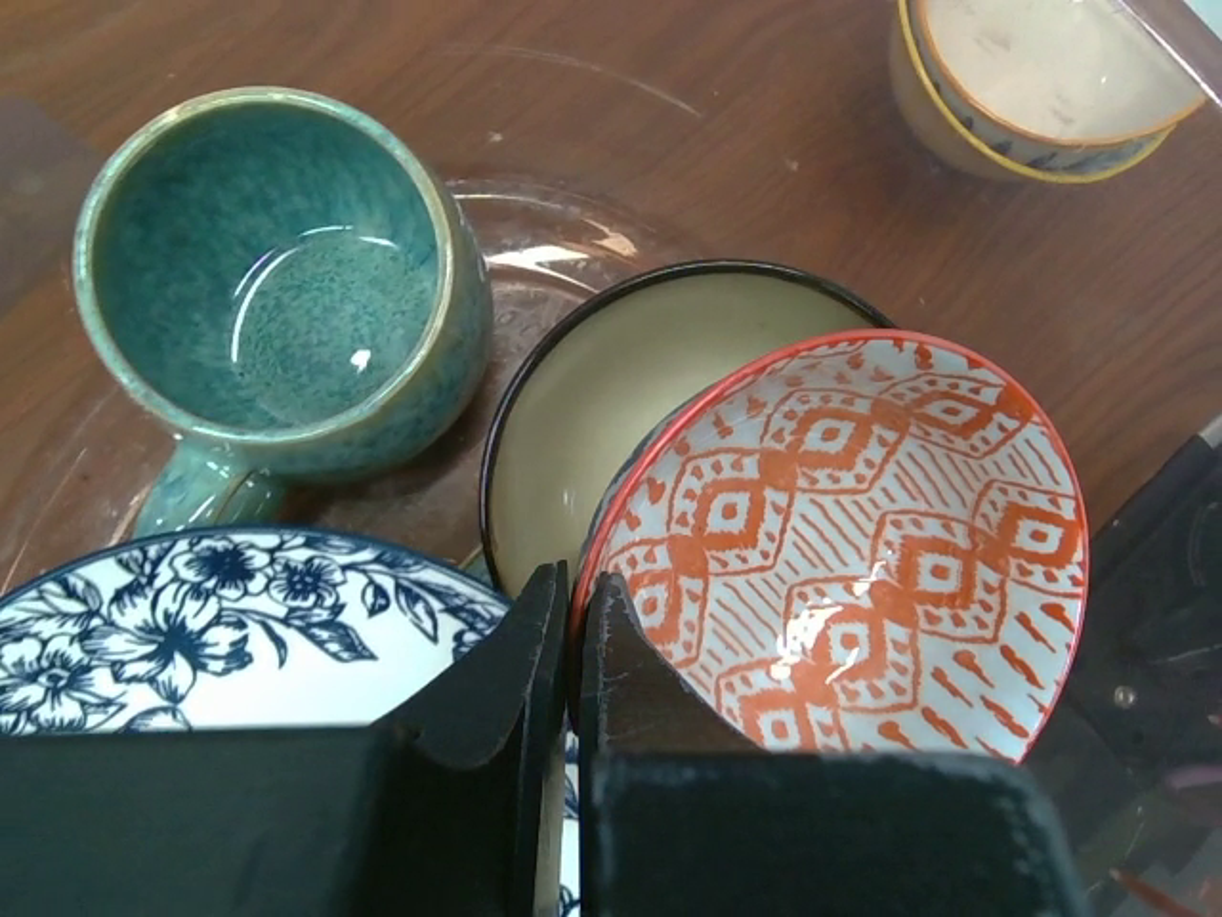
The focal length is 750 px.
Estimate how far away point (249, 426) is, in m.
0.24
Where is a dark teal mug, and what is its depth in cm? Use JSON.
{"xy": [281, 277], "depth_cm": 25.6}
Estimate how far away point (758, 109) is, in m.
0.30
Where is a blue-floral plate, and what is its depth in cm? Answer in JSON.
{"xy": [252, 625], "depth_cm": 19.1}
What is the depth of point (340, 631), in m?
0.19
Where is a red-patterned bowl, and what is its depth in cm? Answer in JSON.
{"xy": [846, 539], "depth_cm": 19.0}
